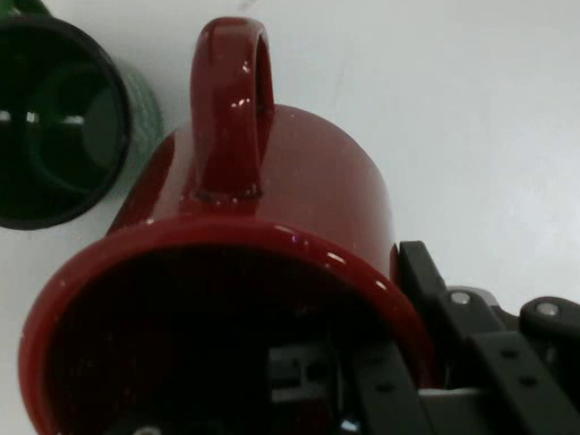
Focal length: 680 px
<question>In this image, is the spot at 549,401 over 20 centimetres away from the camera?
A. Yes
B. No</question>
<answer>B.</answer>
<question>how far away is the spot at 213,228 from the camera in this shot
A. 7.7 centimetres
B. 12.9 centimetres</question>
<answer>B.</answer>
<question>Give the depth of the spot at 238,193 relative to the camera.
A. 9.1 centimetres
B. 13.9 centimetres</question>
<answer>B.</answer>
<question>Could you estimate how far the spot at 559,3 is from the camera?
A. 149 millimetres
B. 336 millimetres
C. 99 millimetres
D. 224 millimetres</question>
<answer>B.</answer>
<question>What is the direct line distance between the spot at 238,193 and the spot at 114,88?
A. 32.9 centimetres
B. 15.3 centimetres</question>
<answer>B.</answer>
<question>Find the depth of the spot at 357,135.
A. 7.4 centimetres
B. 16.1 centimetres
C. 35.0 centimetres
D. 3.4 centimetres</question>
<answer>C.</answer>
